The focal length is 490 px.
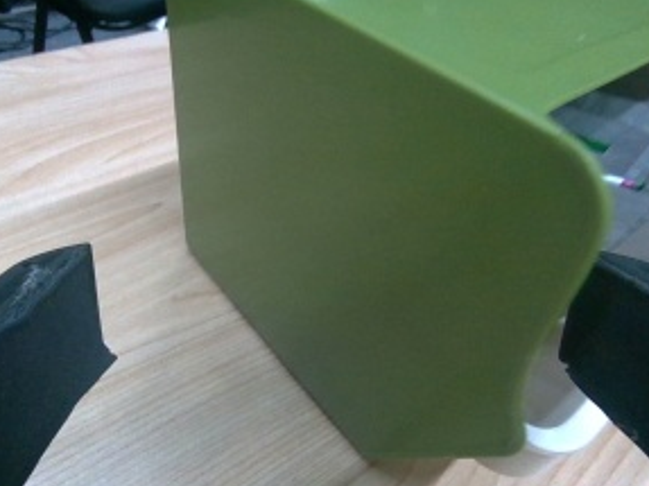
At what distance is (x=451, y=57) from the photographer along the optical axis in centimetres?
9.1

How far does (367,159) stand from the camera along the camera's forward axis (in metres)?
0.11

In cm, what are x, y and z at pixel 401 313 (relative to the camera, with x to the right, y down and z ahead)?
(1.8, 1.7, 11.7)

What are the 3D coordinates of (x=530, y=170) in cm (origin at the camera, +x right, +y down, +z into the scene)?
(3.2, -1.1, 7.9)

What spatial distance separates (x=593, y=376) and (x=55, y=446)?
15.5cm

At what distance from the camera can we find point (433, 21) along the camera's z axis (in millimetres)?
110

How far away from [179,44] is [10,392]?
0.12 metres

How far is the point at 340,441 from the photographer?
16.8 cm

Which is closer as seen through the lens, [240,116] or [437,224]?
[437,224]

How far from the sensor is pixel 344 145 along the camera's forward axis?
0.11m

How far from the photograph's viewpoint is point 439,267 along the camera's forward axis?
10.2cm

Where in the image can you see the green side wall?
(349,238)

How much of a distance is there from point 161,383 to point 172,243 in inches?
2.78

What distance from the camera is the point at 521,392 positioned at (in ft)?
0.33

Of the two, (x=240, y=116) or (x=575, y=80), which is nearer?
(x=575, y=80)

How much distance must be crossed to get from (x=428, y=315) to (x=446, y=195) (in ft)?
0.10

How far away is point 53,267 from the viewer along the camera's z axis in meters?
0.07

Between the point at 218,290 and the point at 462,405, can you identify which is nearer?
the point at 462,405
